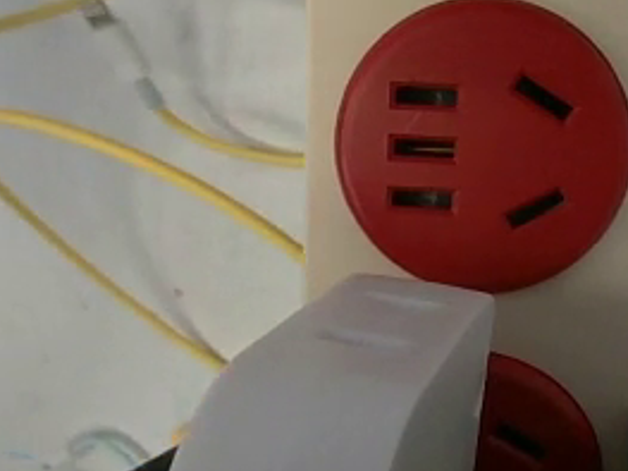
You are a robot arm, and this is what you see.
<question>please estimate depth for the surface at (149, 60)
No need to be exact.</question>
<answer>27 centimeters.</answer>
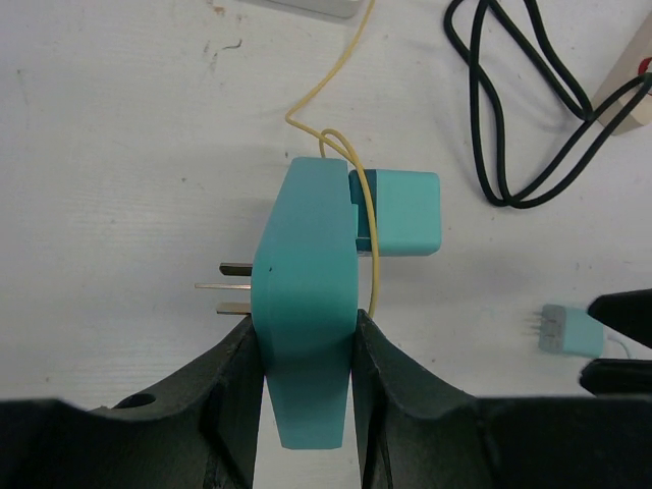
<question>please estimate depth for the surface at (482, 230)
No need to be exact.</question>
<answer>35 centimeters.</answer>
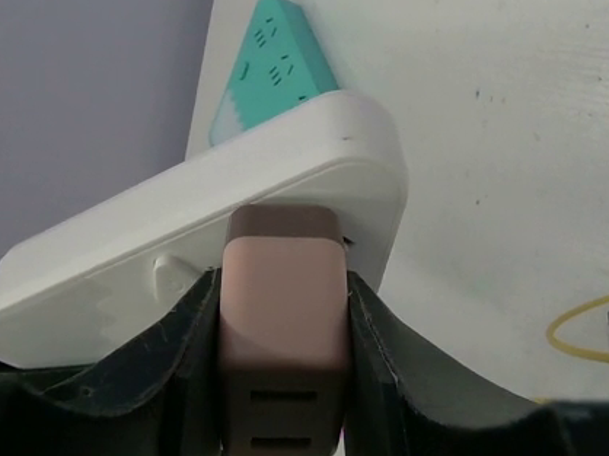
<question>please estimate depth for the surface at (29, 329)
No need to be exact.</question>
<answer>16 centimeters.</answer>
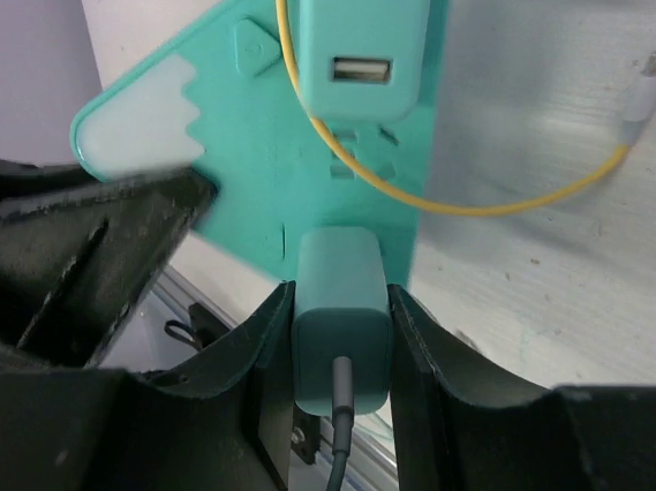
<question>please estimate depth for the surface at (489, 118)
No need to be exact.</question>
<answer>18 centimeters.</answer>
